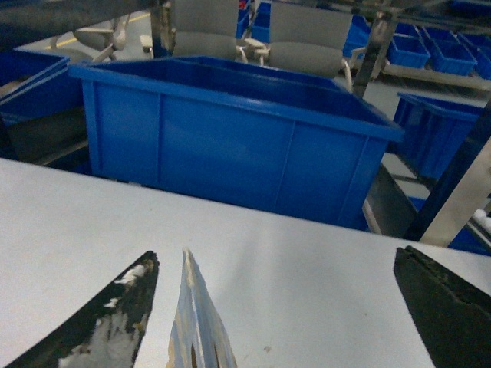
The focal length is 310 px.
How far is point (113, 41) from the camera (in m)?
1.283
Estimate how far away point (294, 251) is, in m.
0.368
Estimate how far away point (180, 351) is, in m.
0.145
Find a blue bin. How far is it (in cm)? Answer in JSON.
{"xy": [179, 126], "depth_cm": 43.6}
